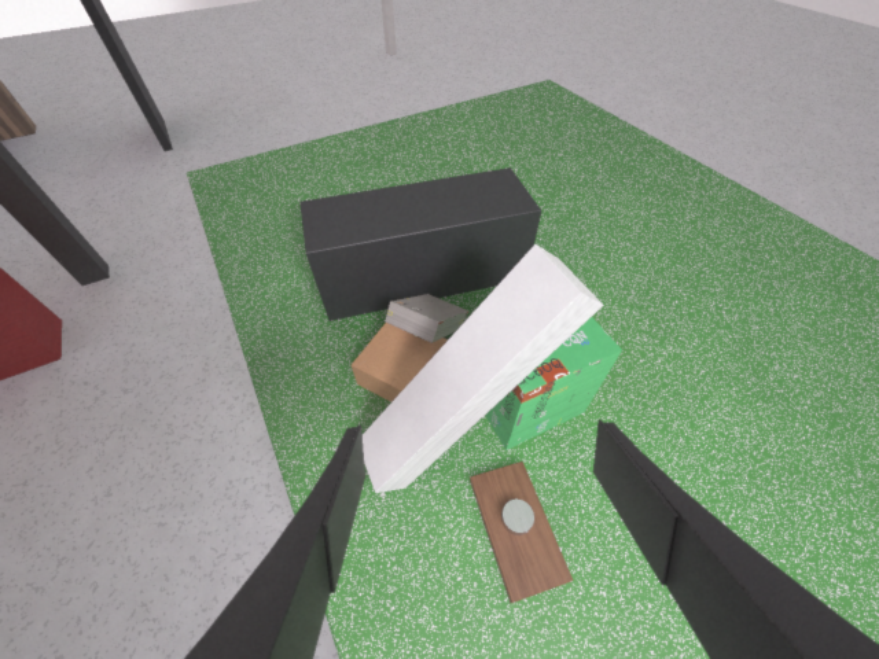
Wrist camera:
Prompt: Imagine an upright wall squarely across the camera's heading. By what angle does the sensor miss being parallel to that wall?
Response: 52°

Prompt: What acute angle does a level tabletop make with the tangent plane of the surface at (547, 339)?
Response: 90°

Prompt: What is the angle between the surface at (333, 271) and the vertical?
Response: 0°

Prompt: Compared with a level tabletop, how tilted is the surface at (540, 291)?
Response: 48°

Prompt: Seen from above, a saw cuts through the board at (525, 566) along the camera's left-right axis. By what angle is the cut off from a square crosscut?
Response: 16°

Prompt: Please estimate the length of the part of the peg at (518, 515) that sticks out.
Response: 0.010 m

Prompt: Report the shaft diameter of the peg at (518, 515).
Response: 0.023 m

